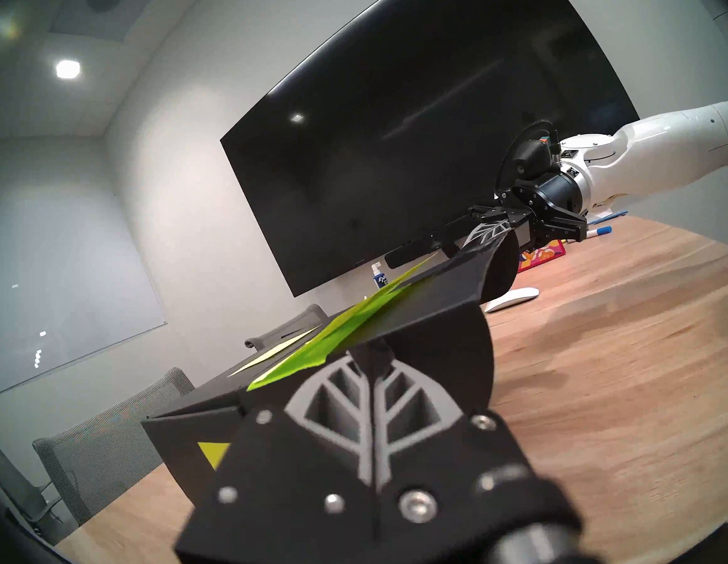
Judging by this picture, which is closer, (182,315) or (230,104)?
(230,104)

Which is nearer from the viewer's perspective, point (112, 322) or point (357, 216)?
point (357, 216)

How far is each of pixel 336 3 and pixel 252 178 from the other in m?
0.943

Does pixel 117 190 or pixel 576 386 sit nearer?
pixel 576 386

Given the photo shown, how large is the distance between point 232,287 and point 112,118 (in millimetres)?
1947

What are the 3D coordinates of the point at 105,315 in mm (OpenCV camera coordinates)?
(-1868, 248, 1986)

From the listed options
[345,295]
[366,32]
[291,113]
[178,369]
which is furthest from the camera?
[345,295]

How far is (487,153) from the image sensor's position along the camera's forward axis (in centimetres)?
106.4

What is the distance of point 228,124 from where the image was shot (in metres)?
1.662

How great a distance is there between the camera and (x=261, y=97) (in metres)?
1.528

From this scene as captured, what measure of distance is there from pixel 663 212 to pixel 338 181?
51.84 inches

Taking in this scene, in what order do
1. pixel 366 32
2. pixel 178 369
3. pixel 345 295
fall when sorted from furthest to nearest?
pixel 345 295 > pixel 366 32 > pixel 178 369

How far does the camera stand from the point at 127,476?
0.601 metres

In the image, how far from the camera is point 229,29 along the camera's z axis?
1520 mm

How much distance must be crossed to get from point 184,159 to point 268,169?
2.803ft

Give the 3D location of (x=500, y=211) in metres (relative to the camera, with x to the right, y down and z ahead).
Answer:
(0.156, -0.081, 0.337)

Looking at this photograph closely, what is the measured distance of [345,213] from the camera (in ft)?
4.470

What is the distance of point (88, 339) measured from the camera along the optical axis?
1.834 metres

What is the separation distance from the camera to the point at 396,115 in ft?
3.810

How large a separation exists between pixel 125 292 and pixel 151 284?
230 millimetres

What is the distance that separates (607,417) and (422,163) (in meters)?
1.116

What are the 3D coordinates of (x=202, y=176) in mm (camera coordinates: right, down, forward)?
(-1021, -660, 1844)

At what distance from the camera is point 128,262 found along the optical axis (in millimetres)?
2268
